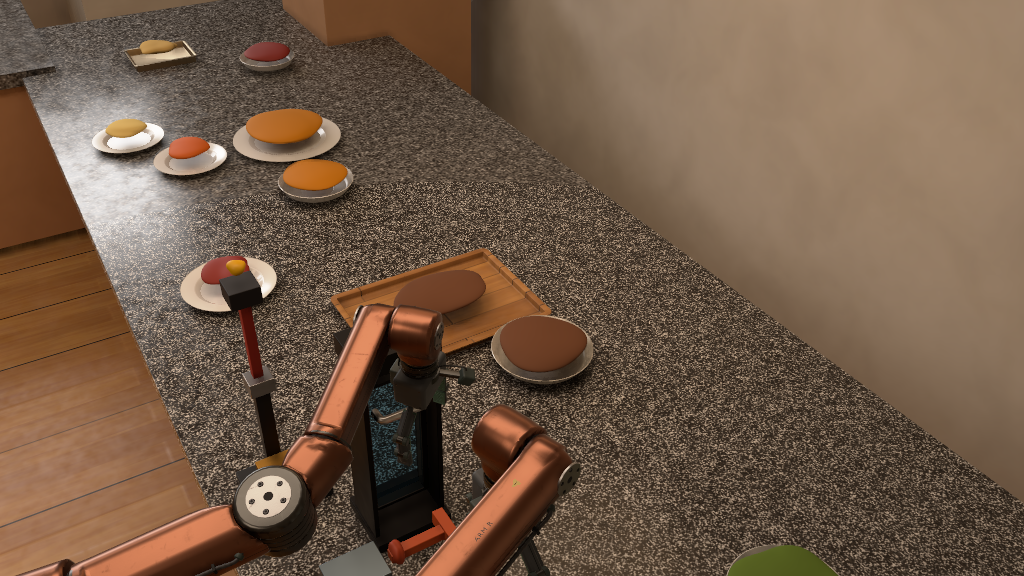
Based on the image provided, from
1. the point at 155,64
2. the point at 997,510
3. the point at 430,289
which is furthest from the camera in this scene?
the point at 155,64

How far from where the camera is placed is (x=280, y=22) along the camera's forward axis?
4.81m

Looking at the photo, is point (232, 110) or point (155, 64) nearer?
point (232, 110)

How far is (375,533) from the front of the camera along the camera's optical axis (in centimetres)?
204.5

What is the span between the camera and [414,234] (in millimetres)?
3149

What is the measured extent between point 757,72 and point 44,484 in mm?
3212

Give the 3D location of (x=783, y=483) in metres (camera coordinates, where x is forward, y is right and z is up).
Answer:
(2.257, 0.693, -0.499)

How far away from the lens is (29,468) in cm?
342.4

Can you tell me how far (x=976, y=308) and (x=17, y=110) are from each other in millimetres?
4253

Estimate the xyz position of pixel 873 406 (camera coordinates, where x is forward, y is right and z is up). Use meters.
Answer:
(2.496, 1.021, -0.335)

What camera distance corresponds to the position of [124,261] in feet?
9.74

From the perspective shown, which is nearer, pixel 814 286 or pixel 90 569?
pixel 90 569

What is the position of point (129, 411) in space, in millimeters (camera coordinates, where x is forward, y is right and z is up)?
(3686, -1595, -515)

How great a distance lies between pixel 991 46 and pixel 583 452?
1.78 meters

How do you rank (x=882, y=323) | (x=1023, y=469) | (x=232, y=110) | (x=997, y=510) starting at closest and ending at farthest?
(x=997, y=510)
(x=1023, y=469)
(x=882, y=323)
(x=232, y=110)

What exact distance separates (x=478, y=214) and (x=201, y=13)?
2597mm

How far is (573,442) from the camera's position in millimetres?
2353

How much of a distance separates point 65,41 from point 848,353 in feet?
13.32

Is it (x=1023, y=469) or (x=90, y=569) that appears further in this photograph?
(x=1023, y=469)

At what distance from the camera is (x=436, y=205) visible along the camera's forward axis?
130.42 inches

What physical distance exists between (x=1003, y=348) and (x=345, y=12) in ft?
10.98

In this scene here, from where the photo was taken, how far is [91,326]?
4.13 meters

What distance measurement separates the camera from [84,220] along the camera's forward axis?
316.6cm
